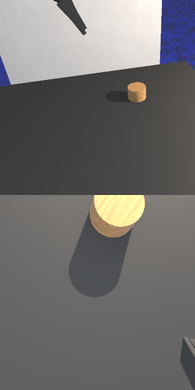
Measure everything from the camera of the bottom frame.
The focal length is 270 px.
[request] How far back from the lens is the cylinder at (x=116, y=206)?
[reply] Along the camera's viewing axis, the cylinder at (x=116, y=206) is 25.6 centimeters out.
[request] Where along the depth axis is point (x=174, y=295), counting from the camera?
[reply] The range from the camera to point (x=174, y=295) is 29.4 centimeters.
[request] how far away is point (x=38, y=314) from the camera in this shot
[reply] The camera sees point (x=38, y=314) at a depth of 27.0 centimeters.
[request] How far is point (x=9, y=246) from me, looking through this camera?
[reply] In this image, the depth of point (x=9, y=246) is roughly 27.2 centimeters.
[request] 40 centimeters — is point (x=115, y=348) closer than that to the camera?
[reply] Yep.
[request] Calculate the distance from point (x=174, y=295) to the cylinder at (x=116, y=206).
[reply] The distance from point (x=174, y=295) to the cylinder at (x=116, y=206) is 11.4 centimeters.
